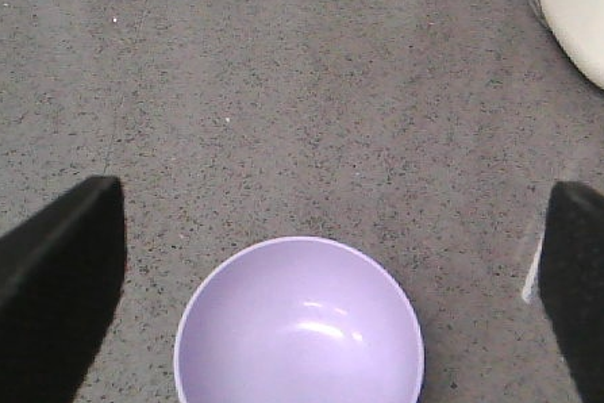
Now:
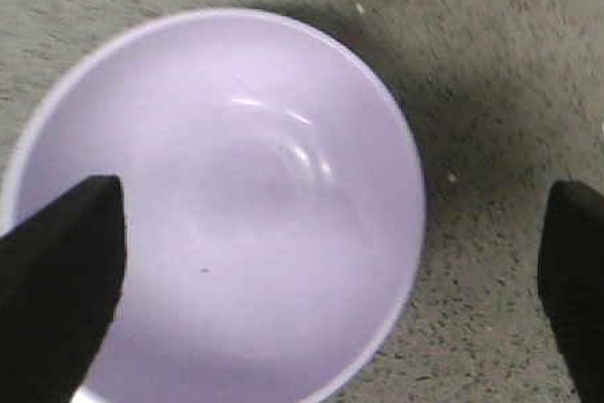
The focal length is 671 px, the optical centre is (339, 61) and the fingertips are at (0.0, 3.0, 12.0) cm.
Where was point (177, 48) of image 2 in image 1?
[261, 267]
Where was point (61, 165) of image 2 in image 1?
[195, 359]
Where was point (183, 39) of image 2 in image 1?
[264, 261]
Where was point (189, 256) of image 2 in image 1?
out of view
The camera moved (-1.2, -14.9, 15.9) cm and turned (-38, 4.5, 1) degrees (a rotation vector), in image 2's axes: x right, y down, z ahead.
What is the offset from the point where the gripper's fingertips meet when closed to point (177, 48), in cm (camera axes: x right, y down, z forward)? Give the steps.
Same point in image 1: (261, 267)
Lens distortion: small
Without the rotation = (261, 267) rotated by (38, -4.5, -1) degrees = (202, -194)
Parallax in y = -194 - 48 = -242 px
Pixels from centre = -194 - 61 = -255 px
Depth = (focal length · move down - pixels from centre · move ahead) / parallax = (671 · (-14.9) - (-255) · 15.9) / (-242) = (-9997.9 - (-4054.5)) / (-242) = -5943.4 / (-242) = 24.6 cm
Right of the camera = (x - centre x) · depth / focal length = (177 - 339) · 24.6 / 671 = -5.9 cm
Down from the camera = (y - centre y) · depth / focal length = (48 - 61) · 24.6 / 671 = -0.5 cm
From the fingertips = (right, down, depth) - fingertips = (-5.9, -0.5, 24.6) - (0.0, 3.0, 12.0) = (-5.9, -3.5, 12.6) cm
If I closed now, would that point be between the fingertips? no
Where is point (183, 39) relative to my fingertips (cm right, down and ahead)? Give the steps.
Same point in image 1: (264, 261)
Lens distortion: small
Without the rotation = (264, 261) rotated by (38, -4.5, -1) degrees = (205, -201)
Parallax in y = -201 - 39 = -240 px
Pixels from centre = -201 - 61 = -262 px
Depth = (focal length · move down - pixels from centre · move ahead) / parallax = (671 · (-14.9) - (-262) · 15.9) / (-240) = (-9997.9 - (-4165.8)) / (-240) = -5832.1 / (-240) = 24.3 cm
Right of the camera = (x - centre x) · depth / focal length = (183 - 339) · 24.3 / 671 = -5.6 cm
Down from the camera = (y - centre y) · depth / focal length = (39 - 61) · 24.3 / 671 = -0.8 cm
From the fingertips = (right, down, depth) - fingertips = (-5.6, -0.8, 24.3) - (0.0, 3.0, 12.0) = (-5.6, -3.8, 12.3) cm
If I closed now, would that point be between the fingertips? no
